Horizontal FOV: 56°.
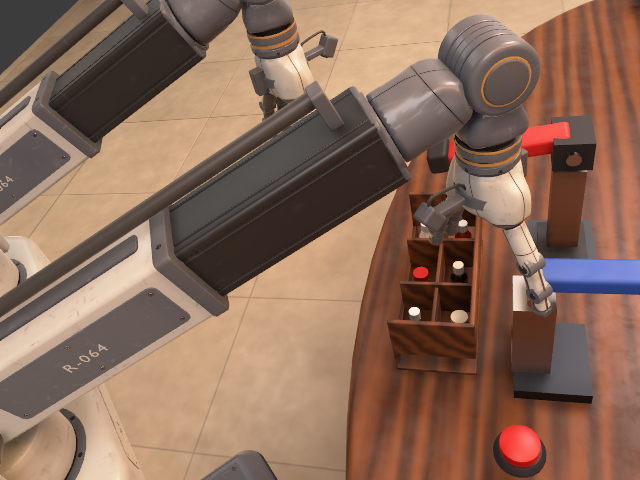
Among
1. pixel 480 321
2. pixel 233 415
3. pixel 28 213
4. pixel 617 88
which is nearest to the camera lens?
pixel 480 321

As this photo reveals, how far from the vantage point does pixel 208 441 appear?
1.877 meters

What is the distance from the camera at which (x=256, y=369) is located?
6.667ft

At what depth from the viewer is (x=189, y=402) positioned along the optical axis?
6.543ft

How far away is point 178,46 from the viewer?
0.666 metres

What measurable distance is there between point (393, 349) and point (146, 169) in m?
2.382

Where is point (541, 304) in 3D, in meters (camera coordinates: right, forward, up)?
(0.224, 0.602, -0.065)

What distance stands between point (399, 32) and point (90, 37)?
7.894ft

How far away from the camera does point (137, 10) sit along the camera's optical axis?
2.152ft

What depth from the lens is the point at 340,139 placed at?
47.3 centimetres

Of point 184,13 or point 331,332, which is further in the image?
point 331,332

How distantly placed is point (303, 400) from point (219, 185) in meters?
1.501

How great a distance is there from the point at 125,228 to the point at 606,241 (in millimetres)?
910

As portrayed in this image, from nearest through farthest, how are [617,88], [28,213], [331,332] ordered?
1. [617,88]
2. [331,332]
3. [28,213]

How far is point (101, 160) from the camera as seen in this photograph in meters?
3.197

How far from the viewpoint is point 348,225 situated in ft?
8.004

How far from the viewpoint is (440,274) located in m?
0.995

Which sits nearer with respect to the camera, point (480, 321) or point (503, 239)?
point (480, 321)

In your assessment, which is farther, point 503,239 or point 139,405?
point 139,405

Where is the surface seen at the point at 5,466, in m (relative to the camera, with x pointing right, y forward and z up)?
(-0.312, 0.591, -0.225)

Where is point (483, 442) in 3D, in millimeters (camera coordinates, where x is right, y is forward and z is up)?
(241, 877, -298)

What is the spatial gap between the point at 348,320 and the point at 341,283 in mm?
177

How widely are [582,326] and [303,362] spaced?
1.193 meters
